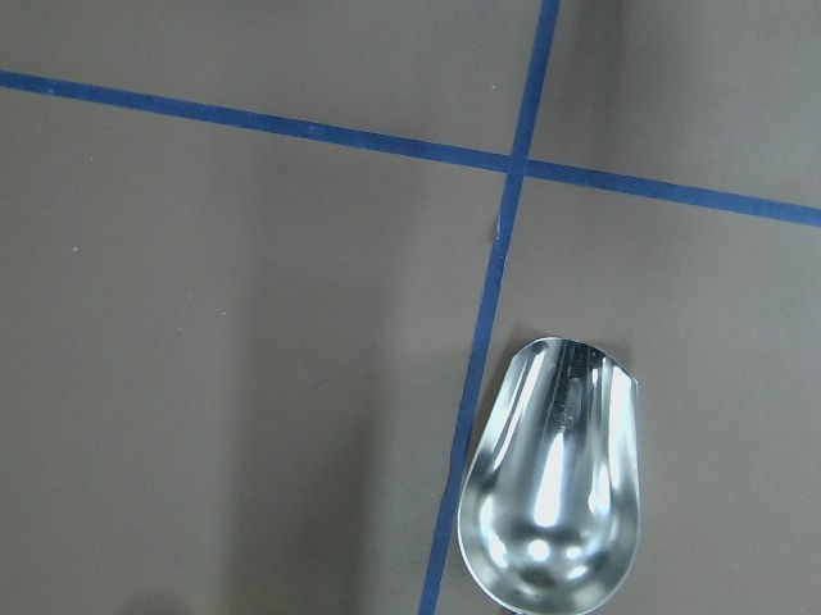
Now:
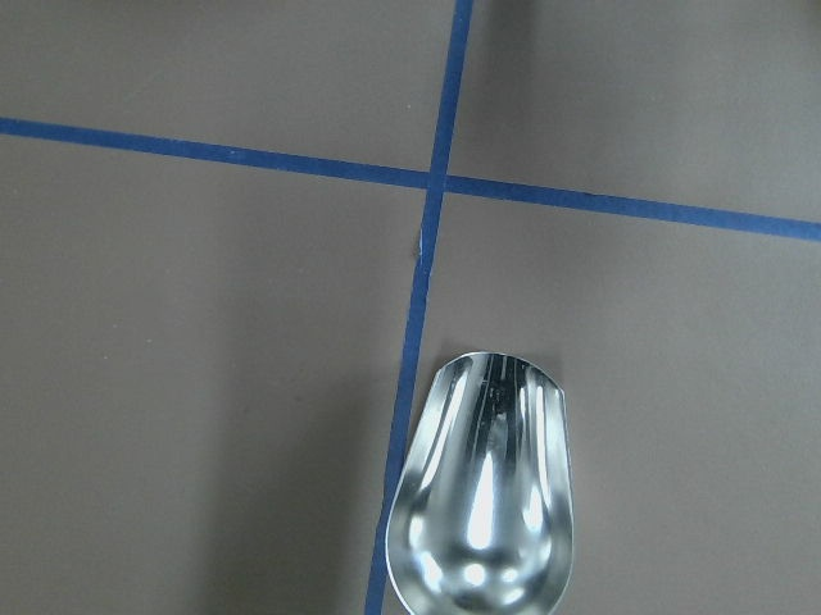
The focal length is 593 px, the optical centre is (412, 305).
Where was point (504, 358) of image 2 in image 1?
[577, 344]
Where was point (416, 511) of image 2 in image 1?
[485, 490]
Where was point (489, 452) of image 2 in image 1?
[559, 436]
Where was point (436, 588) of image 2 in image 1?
[501, 562]
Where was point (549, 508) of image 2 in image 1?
[617, 491]
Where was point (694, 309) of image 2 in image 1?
[768, 304]
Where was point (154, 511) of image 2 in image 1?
[226, 477]
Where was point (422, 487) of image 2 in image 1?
[494, 466]
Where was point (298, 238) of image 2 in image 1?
[375, 217]
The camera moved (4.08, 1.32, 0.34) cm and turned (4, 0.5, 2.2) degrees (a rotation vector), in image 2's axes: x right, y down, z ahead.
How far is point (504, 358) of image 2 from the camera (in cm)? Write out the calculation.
In image 1: (577, 344)
Lens distortion: small
Corrected for the turn = (577, 344) rotated by (-4, -0.5, -2.2) degrees = (575, 379)
Disparity in x = 575 - 504 = 71 px
Pixels from centre = 575 - 412 = 163 px
Depth = (focal length · move right - pixels from centre · move ahead) / disparity = (593 · 4.08 - 163 · 0.34) / 71 = (2419.44 - 55.42) / 71 = 2364.02 / 71 = 33.3 cm
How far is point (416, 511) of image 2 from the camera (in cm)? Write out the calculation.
In image 1: (485, 490)
Lens distortion: small
Corrected for the turn = (485, 490) rotated by (-4, -0.5, -2.2) degrees = (489, 533)
Disparity in x = 489 - 416 = 73 px
Pixels from centre = 489 - 412 = 77 px
Depth = (focal length · move right - pixels from centre · move ahead) / disparity = (593 · 4.08 - 77 · 0.34) / 73 = (2419.44 - 26.18) / 73 = 2393.26 / 73 = 32.8 cm
